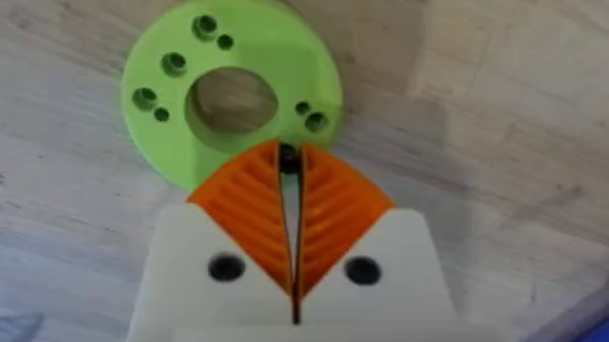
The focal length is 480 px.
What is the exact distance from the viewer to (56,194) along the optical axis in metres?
0.23

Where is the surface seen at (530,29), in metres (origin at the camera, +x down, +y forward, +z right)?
(-0.058, 0.197, 0.092)

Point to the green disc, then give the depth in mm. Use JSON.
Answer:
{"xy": [233, 86], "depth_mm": 203}

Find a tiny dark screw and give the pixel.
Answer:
[286,156]

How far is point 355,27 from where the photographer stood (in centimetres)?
19.3

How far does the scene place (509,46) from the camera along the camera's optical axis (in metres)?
0.20

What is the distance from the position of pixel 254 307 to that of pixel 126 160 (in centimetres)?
13.7

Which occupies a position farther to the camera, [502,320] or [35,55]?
[502,320]

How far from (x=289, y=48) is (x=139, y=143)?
0.07 meters

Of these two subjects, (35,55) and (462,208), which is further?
(462,208)

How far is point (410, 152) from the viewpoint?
0.23 metres

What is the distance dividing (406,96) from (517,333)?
17.3cm

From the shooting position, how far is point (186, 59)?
6.94 inches

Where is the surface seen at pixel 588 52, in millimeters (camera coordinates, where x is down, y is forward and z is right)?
(-50, 204, 119)

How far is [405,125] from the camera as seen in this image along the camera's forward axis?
218 mm

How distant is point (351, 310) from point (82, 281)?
7.88 inches

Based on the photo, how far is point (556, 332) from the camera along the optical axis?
29.3 cm

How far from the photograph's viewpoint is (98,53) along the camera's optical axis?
0.631 ft

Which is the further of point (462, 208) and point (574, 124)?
point (462, 208)
